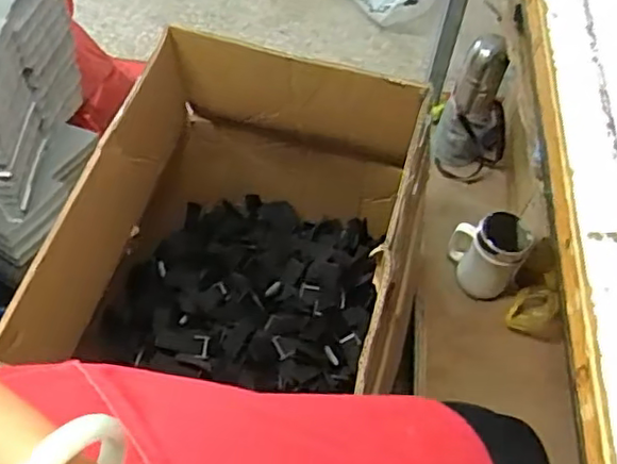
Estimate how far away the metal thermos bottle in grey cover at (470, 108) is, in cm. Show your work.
Opposite edges: (479, 36), (472, 183)
Actual size ≈ 23.5 cm
Apparent size = √((479 - 472)² + (183 - 36)²) = 147 px
Focal length ≈ 660 px
Distance from the camera = focal length · actual size / apparent size = 660 · 23.5 / 147 = 105.5 cm
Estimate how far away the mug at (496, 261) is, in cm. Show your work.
Opposite edges: (490, 213), (490, 300)
Actual size ≈ 13.0 cm
Apparent size = 300 - 213 = 87 px
Distance from the camera = focal length · actual size / apparent size = 660 · 13.0 / 87 = 98.6 cm
